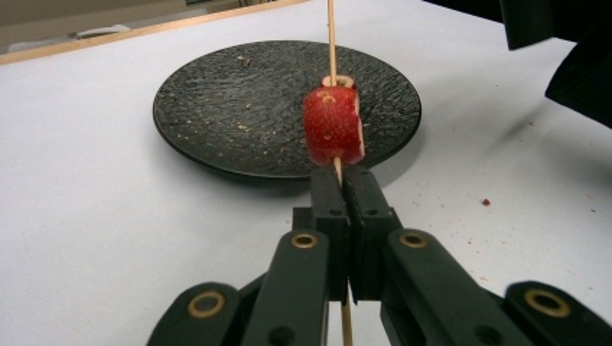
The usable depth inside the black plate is 1.4 centimetres.
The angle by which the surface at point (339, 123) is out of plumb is 33 deg.
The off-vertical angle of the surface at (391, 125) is 71 deg.
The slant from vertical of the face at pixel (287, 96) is 87 deg.
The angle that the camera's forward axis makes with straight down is 46 deg.
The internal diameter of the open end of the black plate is 18.9 centimetres.
